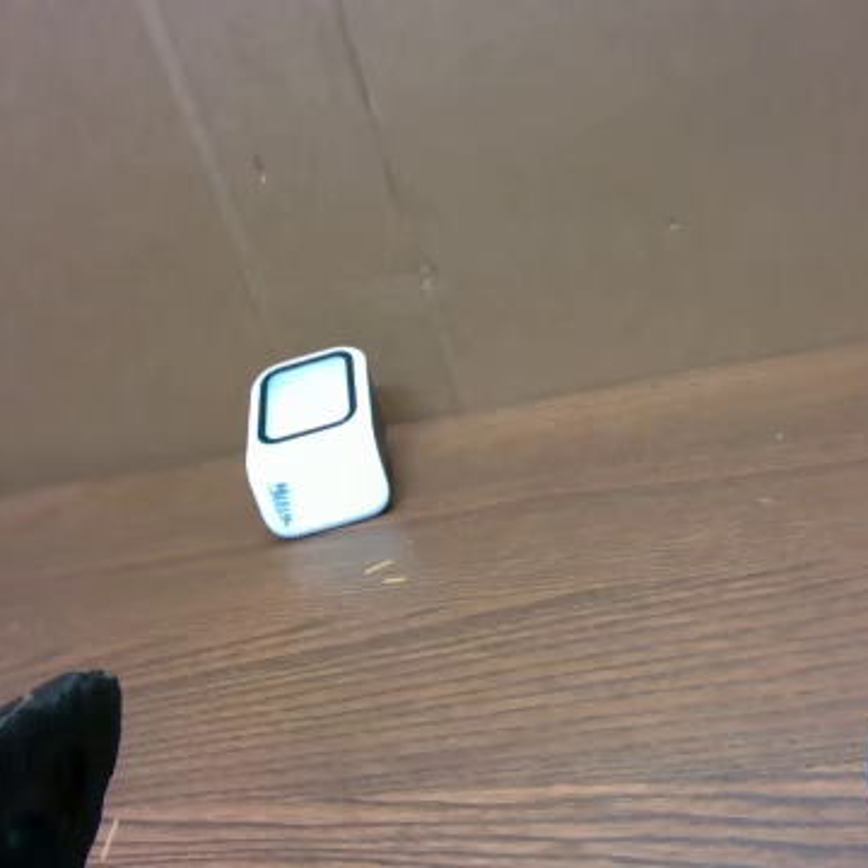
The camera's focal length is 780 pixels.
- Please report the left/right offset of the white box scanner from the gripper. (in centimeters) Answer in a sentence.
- It's 11.9 cm to the left.
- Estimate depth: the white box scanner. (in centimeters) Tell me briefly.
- About 52.6 cm from the camera.
